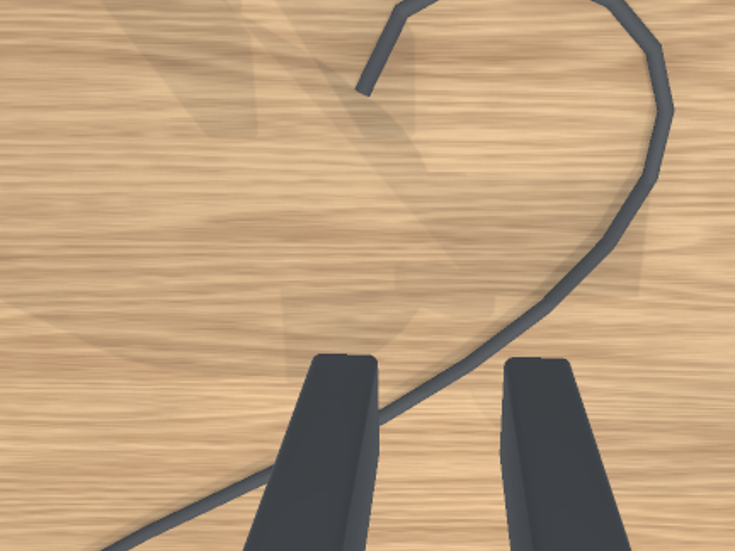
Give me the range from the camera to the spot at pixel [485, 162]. 15 cm
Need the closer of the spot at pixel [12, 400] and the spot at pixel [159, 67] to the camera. The spot at pixel [159, 67]
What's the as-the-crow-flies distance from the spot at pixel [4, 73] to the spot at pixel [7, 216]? 3 cm
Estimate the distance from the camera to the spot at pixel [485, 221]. 16 cm
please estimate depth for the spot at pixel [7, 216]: 17 cm
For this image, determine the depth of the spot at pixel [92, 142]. 16 cm
